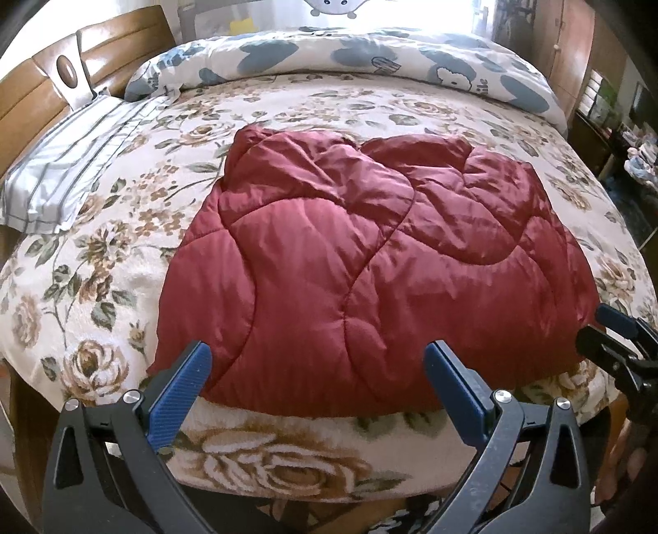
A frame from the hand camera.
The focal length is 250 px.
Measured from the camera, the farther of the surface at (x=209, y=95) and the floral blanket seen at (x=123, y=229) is the surface at (x=209, y=95).
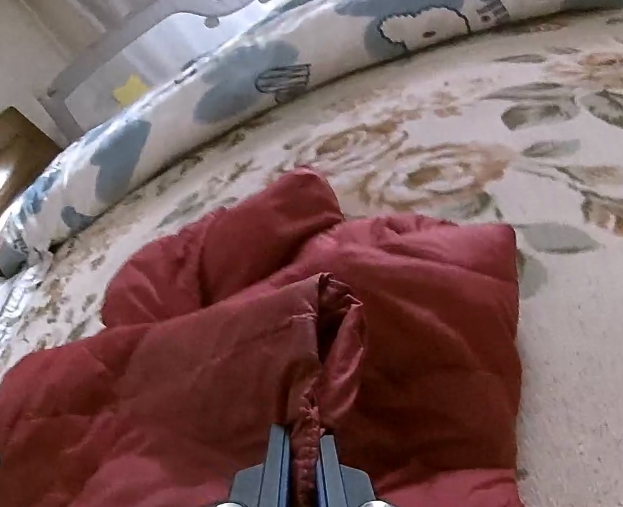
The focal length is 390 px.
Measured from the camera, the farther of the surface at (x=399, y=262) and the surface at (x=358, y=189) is the surface at (x=358, y=189).
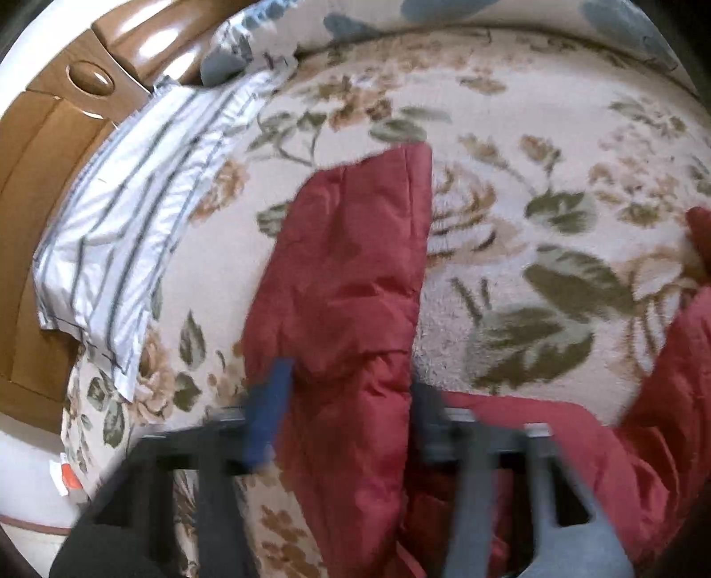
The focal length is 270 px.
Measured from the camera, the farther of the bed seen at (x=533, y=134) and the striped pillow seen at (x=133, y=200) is the striped pillow.
